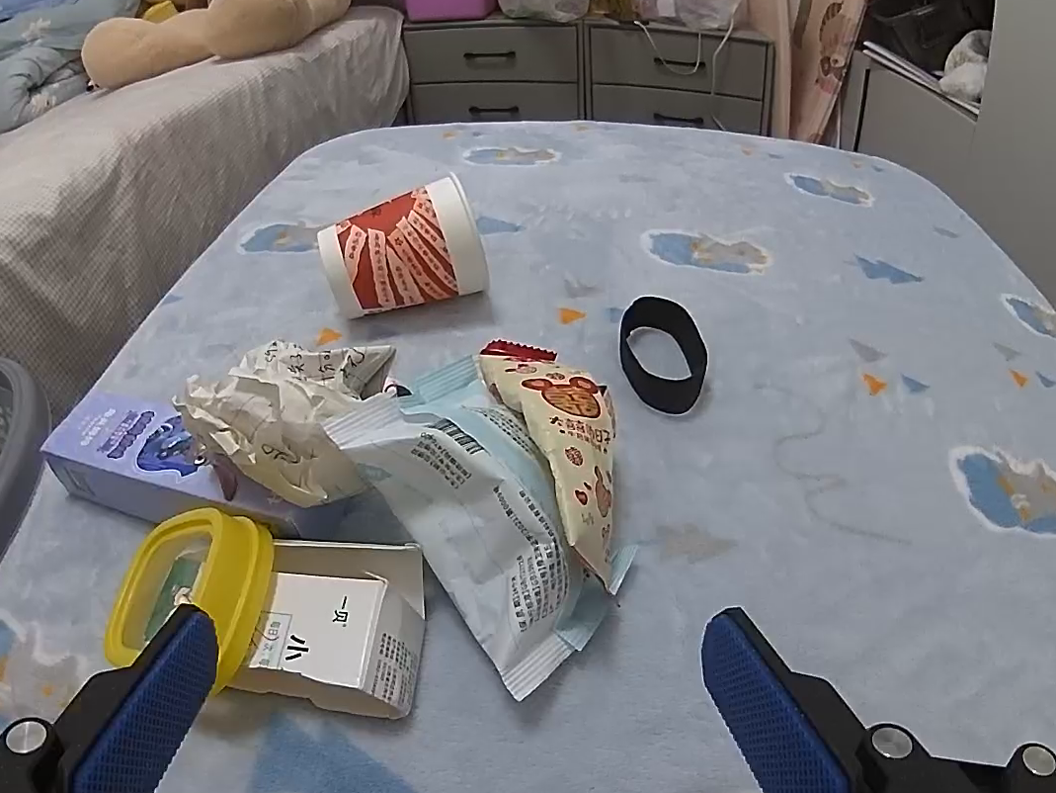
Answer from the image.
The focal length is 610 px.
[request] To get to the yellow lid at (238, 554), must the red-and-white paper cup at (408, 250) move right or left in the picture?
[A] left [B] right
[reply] [A]
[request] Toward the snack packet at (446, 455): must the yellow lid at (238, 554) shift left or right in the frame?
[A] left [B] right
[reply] [B]
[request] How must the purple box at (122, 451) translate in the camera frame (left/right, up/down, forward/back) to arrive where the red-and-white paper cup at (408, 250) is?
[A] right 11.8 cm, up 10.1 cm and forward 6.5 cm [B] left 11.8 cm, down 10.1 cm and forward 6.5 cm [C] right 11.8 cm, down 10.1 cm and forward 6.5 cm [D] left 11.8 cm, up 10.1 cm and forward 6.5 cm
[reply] [A]
